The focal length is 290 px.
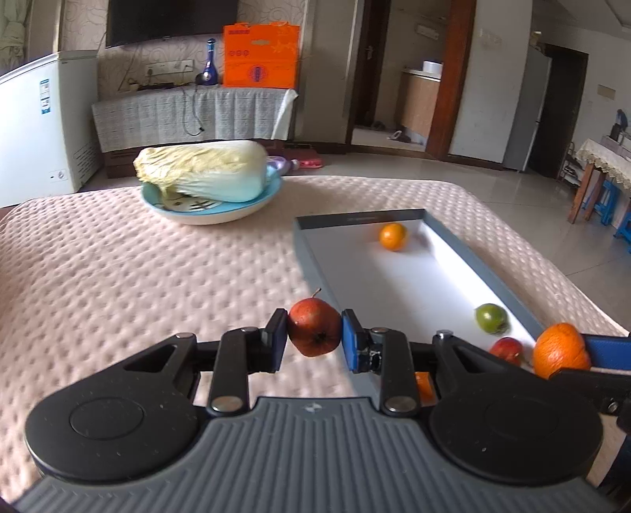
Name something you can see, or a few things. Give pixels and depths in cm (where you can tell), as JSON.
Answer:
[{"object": "pink quilted cloth", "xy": [118, 276], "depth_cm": 26.1}, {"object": "grey tray", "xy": [308, 252], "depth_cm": 26.4}, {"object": "blue plate", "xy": [189, 214], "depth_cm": 32.4}, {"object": "red-brown pear", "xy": [314, 333], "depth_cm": 13.6}, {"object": "big orange", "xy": [560, 349]}, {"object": "red fruit", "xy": [507, 349], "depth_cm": 19.6}]

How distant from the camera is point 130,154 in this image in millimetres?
1454

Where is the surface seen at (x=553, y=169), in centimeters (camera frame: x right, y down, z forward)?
(324.7, -105.7, 291.6)

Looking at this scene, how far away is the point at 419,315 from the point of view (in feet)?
0.85

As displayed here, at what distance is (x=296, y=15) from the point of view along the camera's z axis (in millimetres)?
1527

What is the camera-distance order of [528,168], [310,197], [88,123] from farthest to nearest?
[528,168], [88,123], [310,197]

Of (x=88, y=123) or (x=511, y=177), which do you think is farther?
(x=511, y=177)

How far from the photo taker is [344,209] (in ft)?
1.39

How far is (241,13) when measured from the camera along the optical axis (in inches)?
56.47

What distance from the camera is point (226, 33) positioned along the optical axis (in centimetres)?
119.3

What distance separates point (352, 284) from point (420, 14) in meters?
3.76

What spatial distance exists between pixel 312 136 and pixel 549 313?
6.658ft

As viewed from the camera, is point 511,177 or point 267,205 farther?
point 511,177

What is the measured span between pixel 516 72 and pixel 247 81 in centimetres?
252.2

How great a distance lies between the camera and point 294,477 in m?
0.04

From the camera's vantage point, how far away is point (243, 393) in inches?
2.51

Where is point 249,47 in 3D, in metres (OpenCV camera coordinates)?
(-0.345, -1.063, 1.276)

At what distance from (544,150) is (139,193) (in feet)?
14.03
